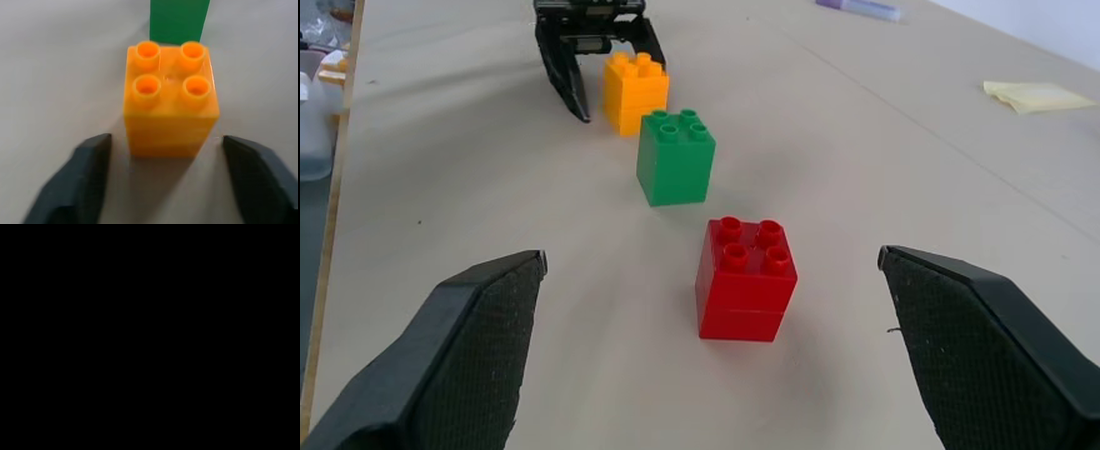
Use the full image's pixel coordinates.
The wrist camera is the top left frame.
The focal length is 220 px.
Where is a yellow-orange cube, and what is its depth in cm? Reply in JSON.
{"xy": [170, 100], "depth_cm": 7.6}
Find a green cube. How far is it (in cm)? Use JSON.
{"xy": [179, 17], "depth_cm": 11.8}
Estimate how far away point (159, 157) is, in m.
0.098
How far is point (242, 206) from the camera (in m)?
0.082
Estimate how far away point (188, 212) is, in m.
0.087
